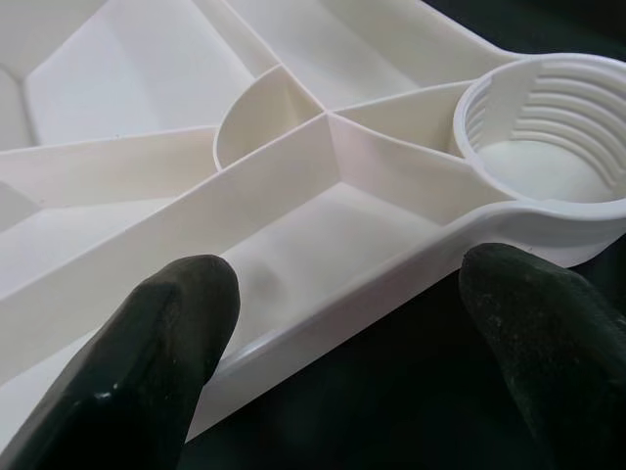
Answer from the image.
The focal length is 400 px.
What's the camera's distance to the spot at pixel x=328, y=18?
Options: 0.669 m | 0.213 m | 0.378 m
0.213 m
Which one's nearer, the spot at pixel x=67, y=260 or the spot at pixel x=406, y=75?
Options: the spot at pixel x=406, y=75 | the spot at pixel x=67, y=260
the spot at pixel x=67, y=260
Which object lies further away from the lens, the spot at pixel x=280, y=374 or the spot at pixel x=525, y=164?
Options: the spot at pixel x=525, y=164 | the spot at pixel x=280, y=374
the spot at pixel x=525, y=164
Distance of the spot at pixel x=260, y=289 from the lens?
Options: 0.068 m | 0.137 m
0.137 m
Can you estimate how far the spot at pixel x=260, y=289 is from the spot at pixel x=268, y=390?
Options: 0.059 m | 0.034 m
0.034 m
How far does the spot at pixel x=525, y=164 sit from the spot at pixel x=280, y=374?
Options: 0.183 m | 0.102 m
0.102 m
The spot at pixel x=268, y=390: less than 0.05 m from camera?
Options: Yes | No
No
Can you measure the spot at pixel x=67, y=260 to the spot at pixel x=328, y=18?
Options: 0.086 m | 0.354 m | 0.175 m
0.175 m
